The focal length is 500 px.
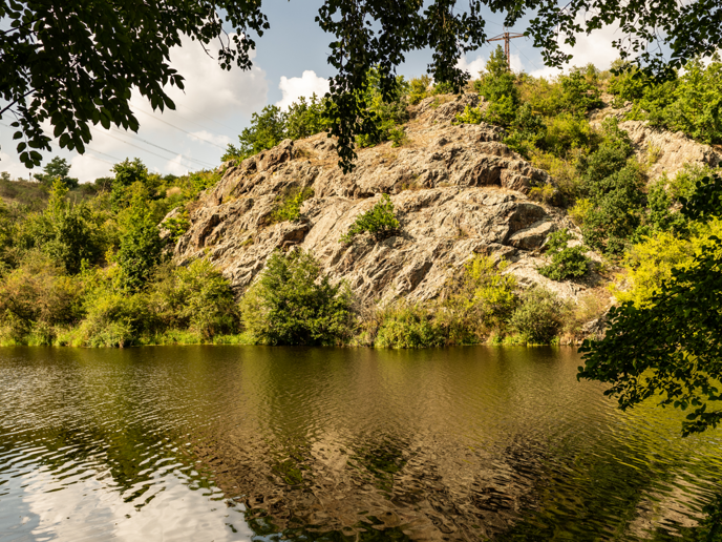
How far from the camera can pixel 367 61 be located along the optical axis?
5694 mm

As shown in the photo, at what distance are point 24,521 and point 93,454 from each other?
3825 millimetres

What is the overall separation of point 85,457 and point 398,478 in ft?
24.7

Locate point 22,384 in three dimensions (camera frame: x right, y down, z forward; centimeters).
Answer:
(-1379, 479, 2304)

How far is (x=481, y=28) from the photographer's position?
6.22 metres

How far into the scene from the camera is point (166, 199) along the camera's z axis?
6822cm

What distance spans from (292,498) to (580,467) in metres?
6.31

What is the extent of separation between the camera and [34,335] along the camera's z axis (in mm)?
44982

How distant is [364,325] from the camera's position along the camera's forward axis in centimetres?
4170

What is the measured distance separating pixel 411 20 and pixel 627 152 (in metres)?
52.7

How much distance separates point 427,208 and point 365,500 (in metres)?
41.8

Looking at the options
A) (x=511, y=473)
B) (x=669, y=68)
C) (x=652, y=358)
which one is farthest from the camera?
(x=511, y=473)

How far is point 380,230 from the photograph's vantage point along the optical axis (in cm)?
4797

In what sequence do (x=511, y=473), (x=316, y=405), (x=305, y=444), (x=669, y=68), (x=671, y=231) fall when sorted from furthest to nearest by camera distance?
(x=671, y=231) → (x=316, y=405) → (x=305, y=444) → (x=511, y=473) → (x=669, y=68)

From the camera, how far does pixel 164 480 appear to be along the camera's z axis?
1091 centimetres

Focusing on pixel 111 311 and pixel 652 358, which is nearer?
pixel 652 358

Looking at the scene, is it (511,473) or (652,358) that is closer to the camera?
(652,358)

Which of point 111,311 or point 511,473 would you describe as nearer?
point 511,473

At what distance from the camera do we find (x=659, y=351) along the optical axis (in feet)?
16.7

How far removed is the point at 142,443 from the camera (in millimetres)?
13695

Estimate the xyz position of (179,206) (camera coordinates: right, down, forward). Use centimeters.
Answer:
(-2107, -764, 6427)

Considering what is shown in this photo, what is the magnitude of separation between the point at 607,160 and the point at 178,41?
5194 cm

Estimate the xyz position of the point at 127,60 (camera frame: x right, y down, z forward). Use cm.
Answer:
(-156, -144, 377)
